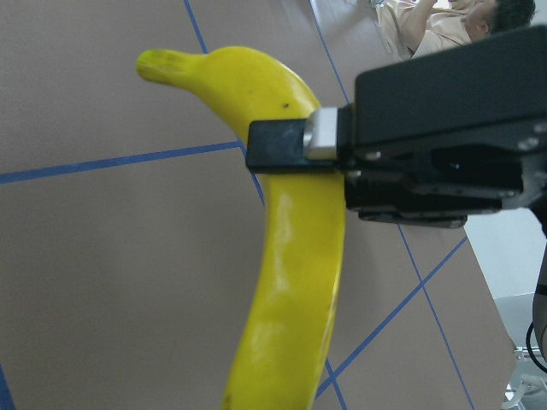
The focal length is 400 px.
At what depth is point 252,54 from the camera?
0.18 m

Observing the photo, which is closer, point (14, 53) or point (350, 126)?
point (350, 126)

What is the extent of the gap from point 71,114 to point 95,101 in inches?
1.47

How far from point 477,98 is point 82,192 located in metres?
0.43

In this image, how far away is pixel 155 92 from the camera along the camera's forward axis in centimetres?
54.7

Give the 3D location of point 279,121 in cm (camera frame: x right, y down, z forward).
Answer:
(0.2, -3.3, 15.4)

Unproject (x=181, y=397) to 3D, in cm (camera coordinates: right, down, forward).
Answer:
(-10.3, 21.4, 44.4)

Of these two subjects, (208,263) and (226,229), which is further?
(226,229)

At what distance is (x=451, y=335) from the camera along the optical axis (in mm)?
948

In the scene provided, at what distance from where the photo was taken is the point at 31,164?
0.41 m

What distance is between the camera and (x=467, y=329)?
1.01m

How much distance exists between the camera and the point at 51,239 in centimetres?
39.9

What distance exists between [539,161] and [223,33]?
66.3cm

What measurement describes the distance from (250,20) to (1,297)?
62.4 cm

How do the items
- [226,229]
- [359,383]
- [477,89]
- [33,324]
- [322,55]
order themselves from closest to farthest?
1. [477,89]
2. [33,324]
3. [226,229]
4. [359,383]
5. [322,55]

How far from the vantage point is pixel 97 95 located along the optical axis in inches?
19.02

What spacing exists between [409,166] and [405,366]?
2.489ft

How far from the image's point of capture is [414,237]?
37.82 inches

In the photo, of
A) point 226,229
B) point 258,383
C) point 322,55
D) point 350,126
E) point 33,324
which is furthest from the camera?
point 322,55

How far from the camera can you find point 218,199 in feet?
1.86

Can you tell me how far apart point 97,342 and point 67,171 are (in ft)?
0.61

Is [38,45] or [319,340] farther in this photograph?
[38,45]

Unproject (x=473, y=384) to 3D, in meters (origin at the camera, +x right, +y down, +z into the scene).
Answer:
(0.479, 0.428, 0.949)
